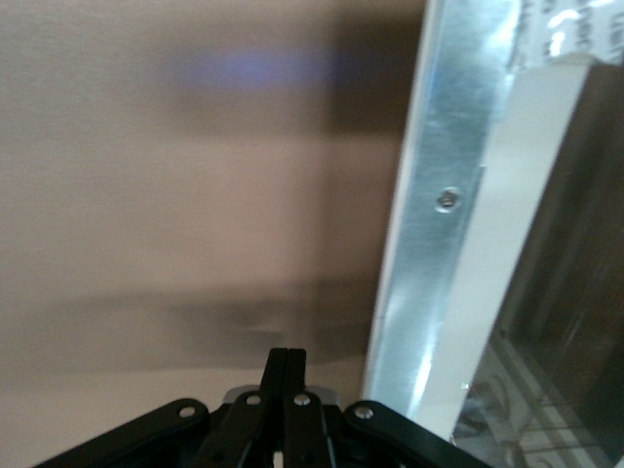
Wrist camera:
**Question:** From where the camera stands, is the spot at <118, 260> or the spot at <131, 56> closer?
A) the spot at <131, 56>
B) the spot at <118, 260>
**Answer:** A

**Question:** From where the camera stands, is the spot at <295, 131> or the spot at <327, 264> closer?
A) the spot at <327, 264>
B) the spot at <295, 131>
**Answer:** B

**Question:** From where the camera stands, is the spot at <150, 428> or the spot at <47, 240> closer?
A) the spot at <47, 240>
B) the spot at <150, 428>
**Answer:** B

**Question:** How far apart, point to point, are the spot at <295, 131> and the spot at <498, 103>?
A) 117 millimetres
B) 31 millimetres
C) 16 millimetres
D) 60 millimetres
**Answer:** D

